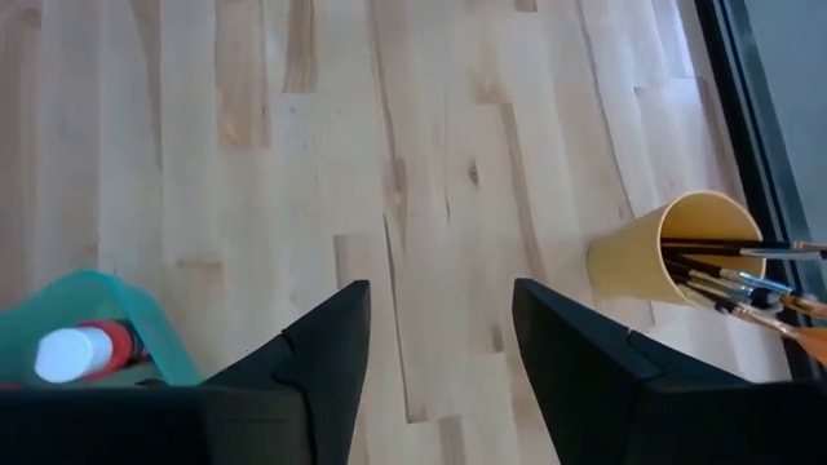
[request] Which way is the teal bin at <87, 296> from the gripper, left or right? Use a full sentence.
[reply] The side of the gripper that the teal bin at <87, 296> is on is the left.
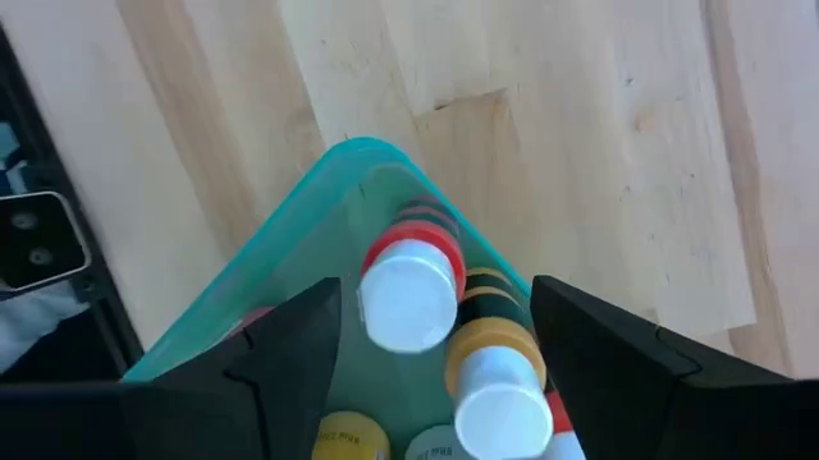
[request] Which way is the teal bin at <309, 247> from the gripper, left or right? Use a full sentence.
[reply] The side of the gripper that the teal bin at <309, 247> is on is the left.
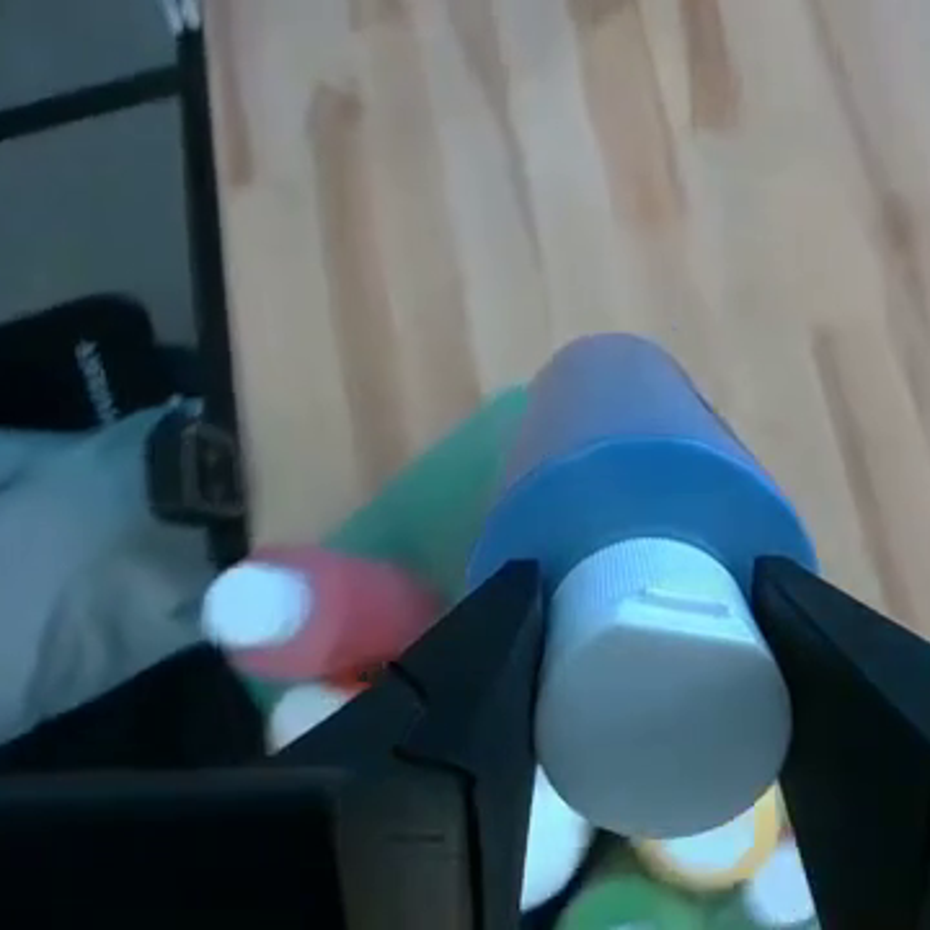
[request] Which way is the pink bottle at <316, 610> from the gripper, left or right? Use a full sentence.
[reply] The side of the gripper that the pink bottle at <316, 610> is on is the left.
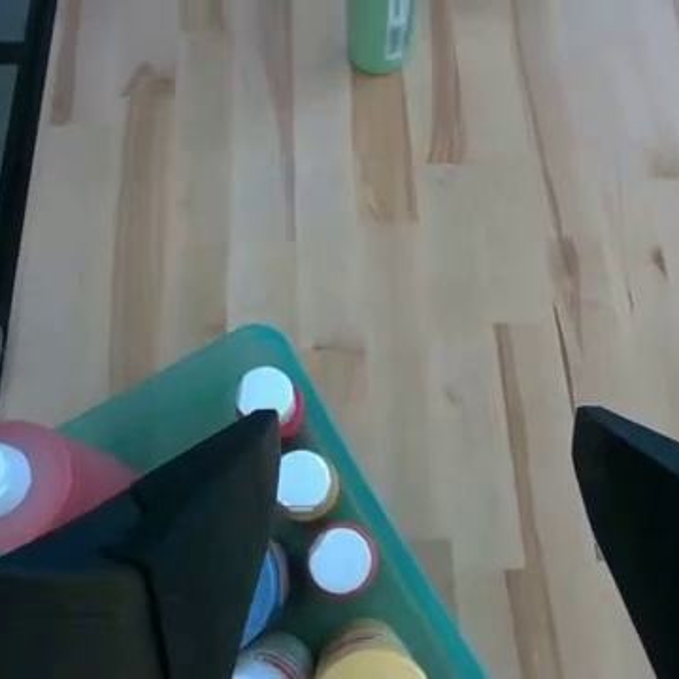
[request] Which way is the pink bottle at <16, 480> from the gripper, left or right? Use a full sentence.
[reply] The side of the gripper that the pink bottle at <16, 480> is on is the left.
